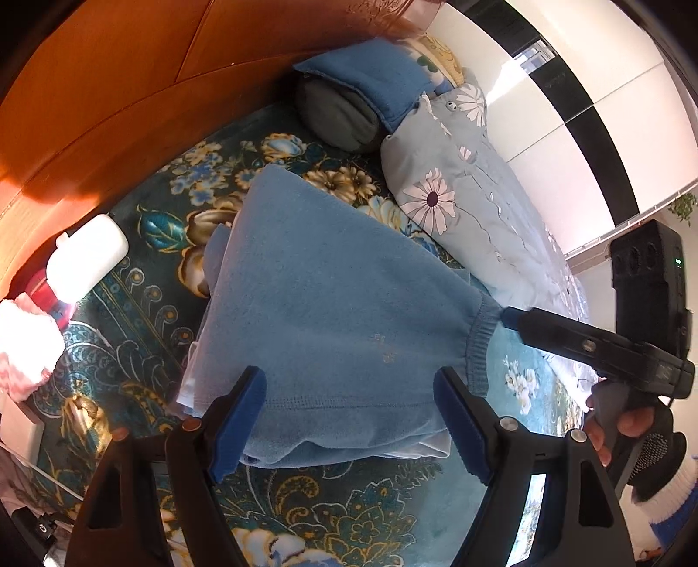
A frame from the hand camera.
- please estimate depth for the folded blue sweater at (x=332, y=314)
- About 0.157 meters
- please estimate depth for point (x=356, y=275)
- About 0.171 meters
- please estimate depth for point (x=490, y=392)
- About 0.491 meters
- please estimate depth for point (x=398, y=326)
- About 0.178 meters
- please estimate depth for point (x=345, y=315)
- About 0.162 meters
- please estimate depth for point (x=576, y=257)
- About 1.738 meters
